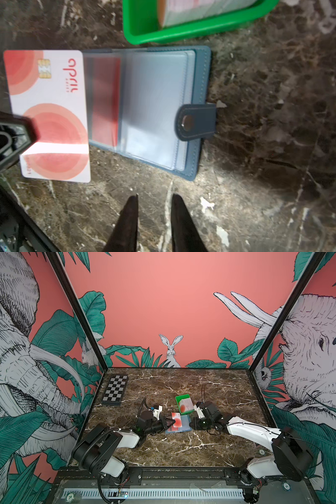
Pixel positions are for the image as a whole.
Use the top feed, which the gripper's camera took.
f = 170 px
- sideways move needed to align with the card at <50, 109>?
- Close to 6.3 cm to the left.
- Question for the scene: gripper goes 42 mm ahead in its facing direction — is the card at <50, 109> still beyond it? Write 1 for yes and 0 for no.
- 0
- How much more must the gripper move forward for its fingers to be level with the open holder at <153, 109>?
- 7.5 cm more.
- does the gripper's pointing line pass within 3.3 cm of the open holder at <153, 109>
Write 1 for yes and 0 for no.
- 1
